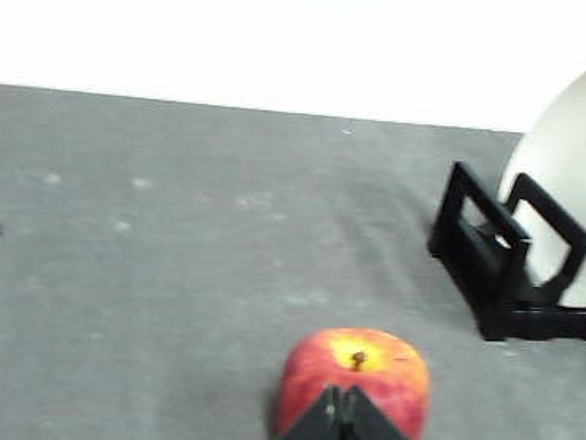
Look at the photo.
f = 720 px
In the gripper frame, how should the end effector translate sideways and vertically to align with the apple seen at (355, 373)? right: 0.6 cm; down: 8.9 cm
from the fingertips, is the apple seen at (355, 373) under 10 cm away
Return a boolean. false
